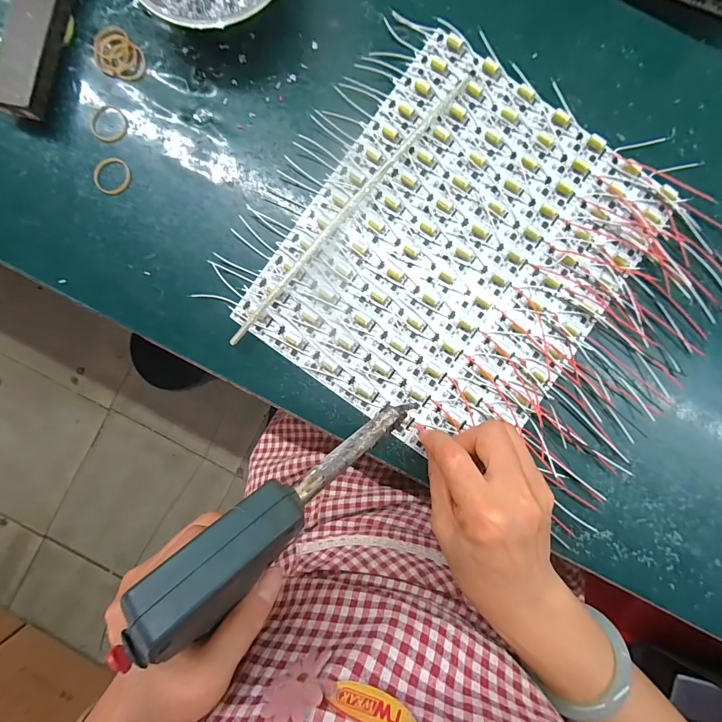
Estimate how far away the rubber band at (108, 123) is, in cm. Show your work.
Edge pixels: (90, 124), (129, 124)
Real span ≈ 3.2 cm
Span in the image = 129 - 90 = 39 px
Focal length ≈ 360 px
Distance = focal length · real span / span in the image = 360 · 3.2 / 39 = 29.5 cm
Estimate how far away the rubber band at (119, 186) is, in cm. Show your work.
Edge pixels: (92, 176), (131, 176)
Real span ≈ 3.2 cm
Span in the image = 131 - 92 = 39 px
Distance = focal length · real span / span in the image = 360 · 3.2 / 39 = 29.5 cm
